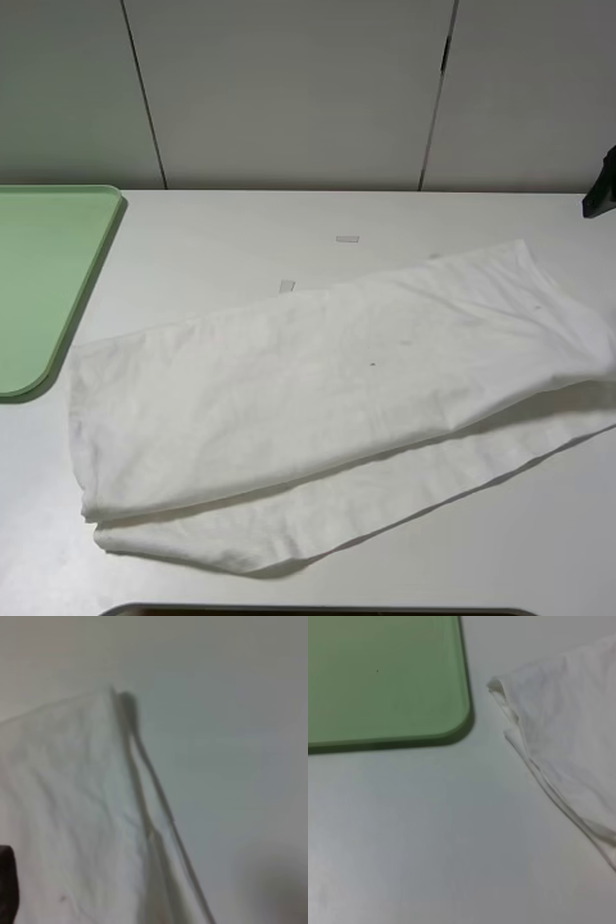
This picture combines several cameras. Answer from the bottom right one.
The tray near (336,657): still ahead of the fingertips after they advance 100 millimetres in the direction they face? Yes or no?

yes

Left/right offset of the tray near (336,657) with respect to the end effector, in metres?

0.102 left

